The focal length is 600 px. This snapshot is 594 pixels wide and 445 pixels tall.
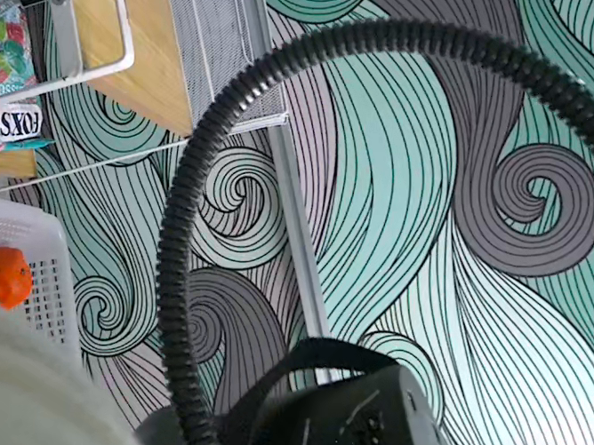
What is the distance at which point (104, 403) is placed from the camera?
93mm

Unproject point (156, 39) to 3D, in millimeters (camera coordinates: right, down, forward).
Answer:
(-116, -140, 469)

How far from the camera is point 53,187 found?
90.5 cm

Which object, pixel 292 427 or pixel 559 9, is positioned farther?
pixel 559 9

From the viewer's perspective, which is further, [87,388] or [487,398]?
[487,398]

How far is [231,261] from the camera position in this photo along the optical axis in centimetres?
90.5

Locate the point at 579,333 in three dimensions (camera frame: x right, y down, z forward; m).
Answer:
(0.339, 0.123, 0.901)

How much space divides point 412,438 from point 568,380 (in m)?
0.78

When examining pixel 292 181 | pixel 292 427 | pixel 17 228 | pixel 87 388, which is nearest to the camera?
pixel 87 388

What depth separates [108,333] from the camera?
90.7 centimetres

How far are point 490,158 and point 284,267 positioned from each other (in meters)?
0.31

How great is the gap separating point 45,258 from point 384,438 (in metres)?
0.64

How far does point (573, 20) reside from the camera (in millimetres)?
894

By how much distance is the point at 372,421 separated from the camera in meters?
0.20

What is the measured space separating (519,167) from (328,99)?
0.26 m

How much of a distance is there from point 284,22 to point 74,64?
0.66 m

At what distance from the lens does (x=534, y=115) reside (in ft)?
2.94

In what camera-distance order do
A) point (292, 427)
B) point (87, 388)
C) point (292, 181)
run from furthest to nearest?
point (292, 181)
point (292, 427)
point (87, 388)

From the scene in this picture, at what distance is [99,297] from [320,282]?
33.6 cm

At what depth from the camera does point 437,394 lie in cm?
90.5

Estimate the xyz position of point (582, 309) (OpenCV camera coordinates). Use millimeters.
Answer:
(345, 95, 901)

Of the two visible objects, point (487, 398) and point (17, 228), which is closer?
point (17, 228)

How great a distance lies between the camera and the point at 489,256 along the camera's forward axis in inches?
35.36
